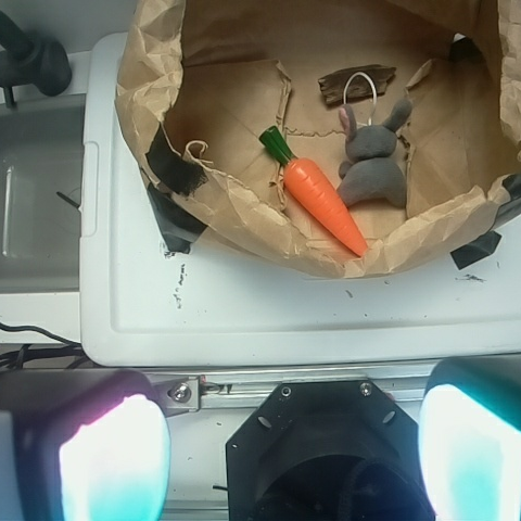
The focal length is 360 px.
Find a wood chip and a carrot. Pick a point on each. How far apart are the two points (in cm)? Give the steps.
Wood chip: pixel (358, 84), depth ~ 29.5 cm
Carrot: pixel (319, 195), depth ~ 27.4 cm
Offset across the image ~ 10.5 cm
Depth offset = 29.5 - 27.4 = 2.1 cm
Total distance = sqrt(offset across the image**2 + depth offset**2) = sqrt(10.5**2 + 2.1**2) = 10.7 cm
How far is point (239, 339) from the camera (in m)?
0.284
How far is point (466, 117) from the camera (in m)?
0.292
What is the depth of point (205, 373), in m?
0.282
